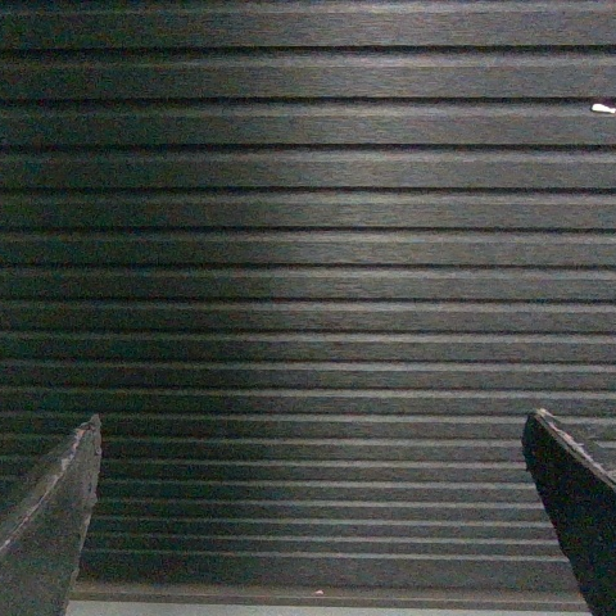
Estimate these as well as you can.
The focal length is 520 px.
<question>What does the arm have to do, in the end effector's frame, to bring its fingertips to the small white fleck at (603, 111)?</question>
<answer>16.0 cm to the right, then 3.1 cm up, then 20.2 cm forward</answer>
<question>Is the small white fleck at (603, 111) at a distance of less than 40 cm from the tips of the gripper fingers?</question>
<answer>yes</answer>
